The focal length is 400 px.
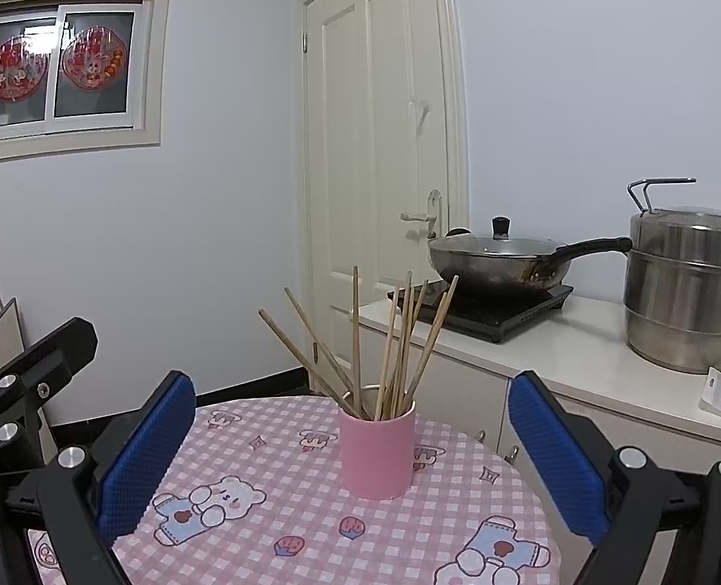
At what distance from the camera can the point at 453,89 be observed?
1.074 meters

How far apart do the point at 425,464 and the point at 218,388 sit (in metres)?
1.577

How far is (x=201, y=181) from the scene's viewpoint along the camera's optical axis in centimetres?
158.4

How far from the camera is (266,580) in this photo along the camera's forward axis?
27.9 cm

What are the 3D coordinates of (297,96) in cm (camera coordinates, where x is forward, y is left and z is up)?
(173.6, 30.0, 93.5)

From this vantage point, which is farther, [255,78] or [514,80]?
[255,78]

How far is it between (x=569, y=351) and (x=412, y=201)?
0.850 m

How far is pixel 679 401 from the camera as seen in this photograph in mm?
388

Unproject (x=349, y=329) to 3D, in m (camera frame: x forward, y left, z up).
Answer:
(1.762, 0.047, -0.164)

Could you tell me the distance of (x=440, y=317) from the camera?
1.309ft

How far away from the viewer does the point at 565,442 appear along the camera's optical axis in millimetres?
82

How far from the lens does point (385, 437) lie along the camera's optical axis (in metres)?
0.371

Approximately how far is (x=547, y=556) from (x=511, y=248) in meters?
0.632

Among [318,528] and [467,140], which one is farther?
[467,140]

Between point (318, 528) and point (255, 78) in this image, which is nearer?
point (318, 528)

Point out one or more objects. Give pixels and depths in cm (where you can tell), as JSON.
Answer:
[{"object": "steel steamer pot", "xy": [697, 287]}, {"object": "lidded wok", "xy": [507, 261], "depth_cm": 67.5}, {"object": "white counter", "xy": [642, 384], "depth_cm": 44.9}]

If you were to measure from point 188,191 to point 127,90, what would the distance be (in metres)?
0.557

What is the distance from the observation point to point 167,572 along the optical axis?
26.9 cm
